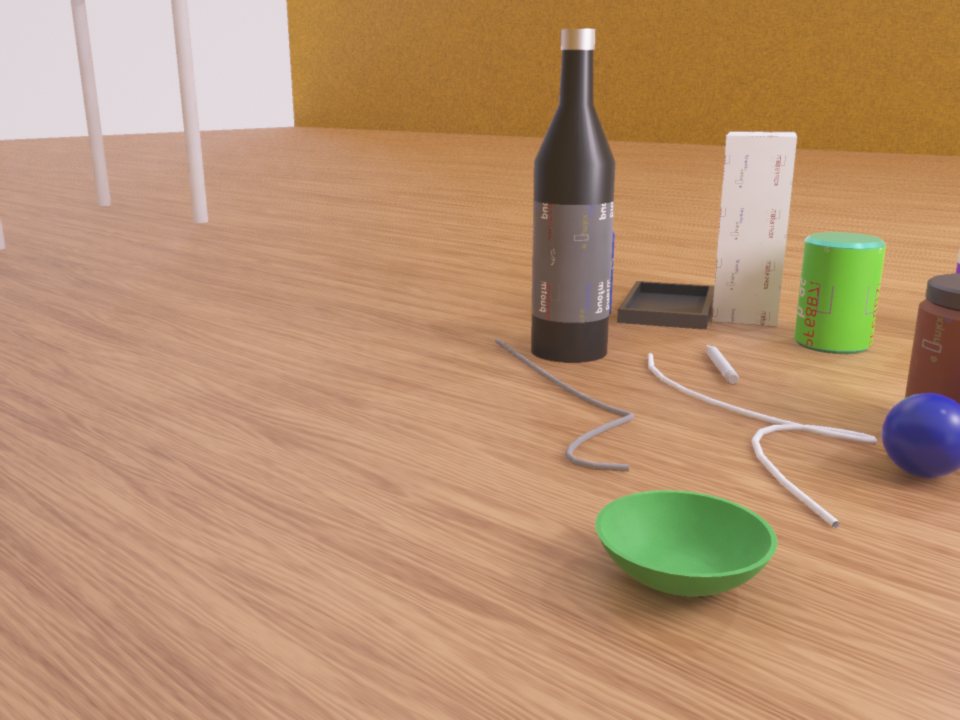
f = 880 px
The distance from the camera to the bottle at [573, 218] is 79.7 centimetres.
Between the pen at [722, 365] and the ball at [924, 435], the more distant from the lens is the pen.
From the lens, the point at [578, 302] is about 82.0 centimetres away.
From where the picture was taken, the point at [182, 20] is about 158.5 centimetres away.
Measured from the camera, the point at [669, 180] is 241.2 centimetres away.
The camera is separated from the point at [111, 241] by 149.5 centimetres.
